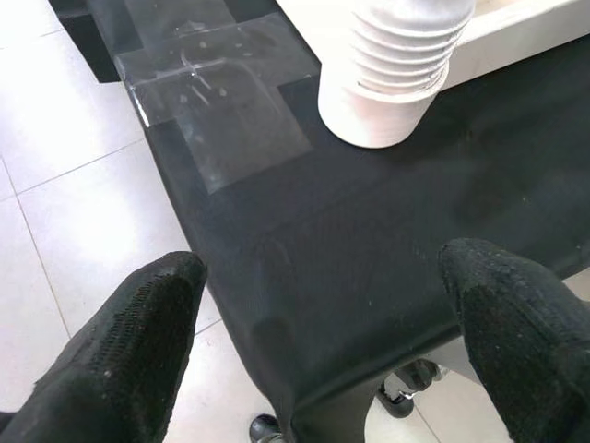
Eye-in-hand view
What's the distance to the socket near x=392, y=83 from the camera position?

~17.4 centimeters

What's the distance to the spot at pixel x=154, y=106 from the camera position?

~23.3 centimeters

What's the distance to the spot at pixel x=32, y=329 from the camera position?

~75.8 centimeters

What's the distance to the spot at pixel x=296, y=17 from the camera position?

~24.8 centimeters

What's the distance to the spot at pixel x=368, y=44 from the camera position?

~15.8 centimeters

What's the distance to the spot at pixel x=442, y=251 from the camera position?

~9.9 centimeters

